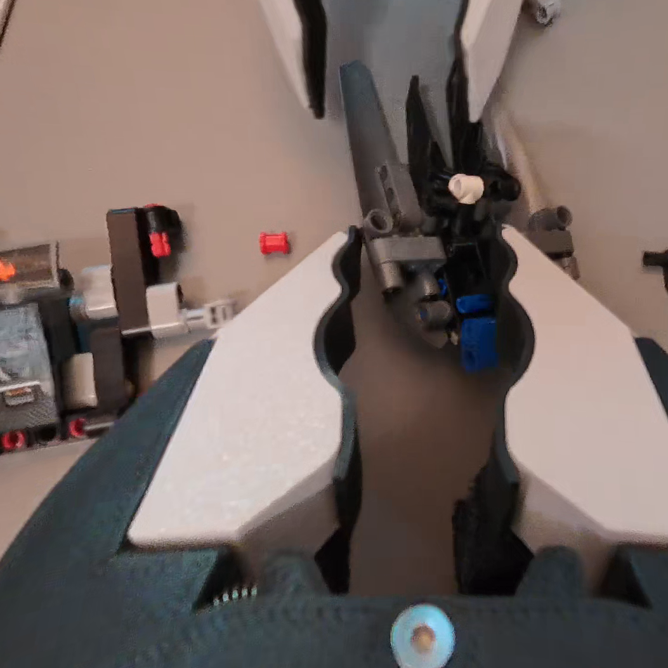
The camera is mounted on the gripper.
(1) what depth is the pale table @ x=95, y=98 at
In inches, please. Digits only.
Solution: 7.1
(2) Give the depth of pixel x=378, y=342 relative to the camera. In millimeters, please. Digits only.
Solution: 163
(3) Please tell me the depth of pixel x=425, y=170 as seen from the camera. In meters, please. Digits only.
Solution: 0.149
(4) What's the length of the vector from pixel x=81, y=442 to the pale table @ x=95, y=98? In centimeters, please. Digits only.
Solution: 11.1
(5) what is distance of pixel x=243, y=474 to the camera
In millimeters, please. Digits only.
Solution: 75
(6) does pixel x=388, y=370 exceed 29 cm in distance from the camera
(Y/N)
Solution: N.
